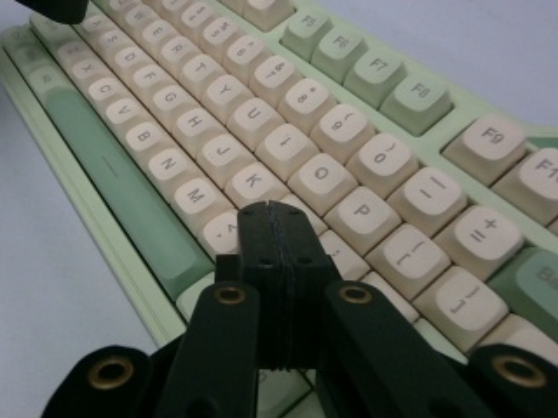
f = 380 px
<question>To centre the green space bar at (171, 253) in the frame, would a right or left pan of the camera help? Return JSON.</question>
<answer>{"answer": "left"}</answer>
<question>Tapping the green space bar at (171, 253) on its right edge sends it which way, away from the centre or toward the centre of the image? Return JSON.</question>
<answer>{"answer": "away from the centre"}</answer>
